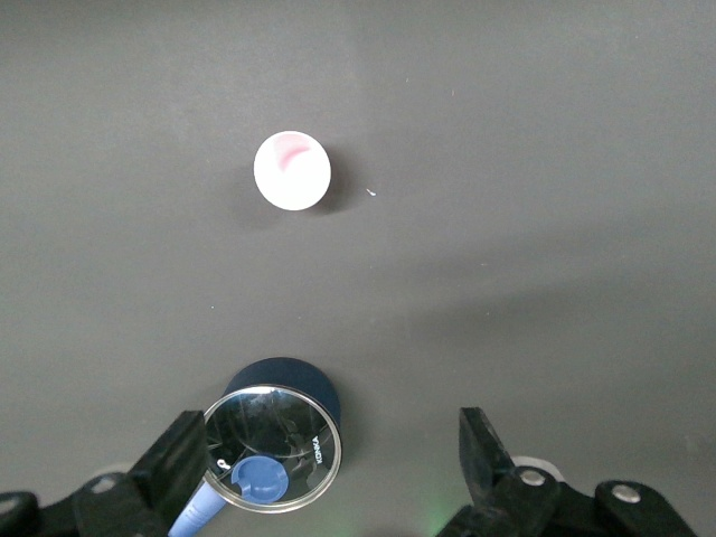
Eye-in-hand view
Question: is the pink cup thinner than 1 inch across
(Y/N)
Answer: N

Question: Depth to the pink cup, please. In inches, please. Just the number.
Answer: 19.7

